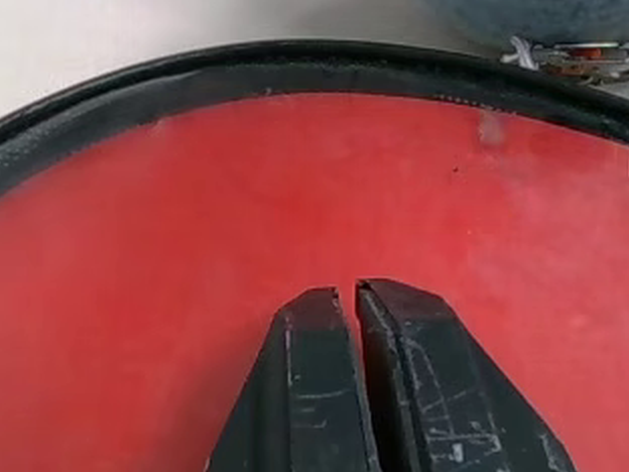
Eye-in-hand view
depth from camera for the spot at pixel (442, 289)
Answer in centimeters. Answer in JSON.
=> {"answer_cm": 12.0}
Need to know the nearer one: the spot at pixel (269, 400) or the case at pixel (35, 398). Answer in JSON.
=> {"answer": "spot at pixel (269, 400)"}
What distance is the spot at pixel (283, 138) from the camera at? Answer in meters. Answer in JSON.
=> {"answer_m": 0.137}
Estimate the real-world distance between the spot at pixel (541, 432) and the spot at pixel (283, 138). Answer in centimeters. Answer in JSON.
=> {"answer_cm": 7.8}
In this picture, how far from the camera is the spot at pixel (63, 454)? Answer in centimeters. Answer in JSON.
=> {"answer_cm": 10.2}
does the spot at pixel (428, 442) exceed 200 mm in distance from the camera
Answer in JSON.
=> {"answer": false}
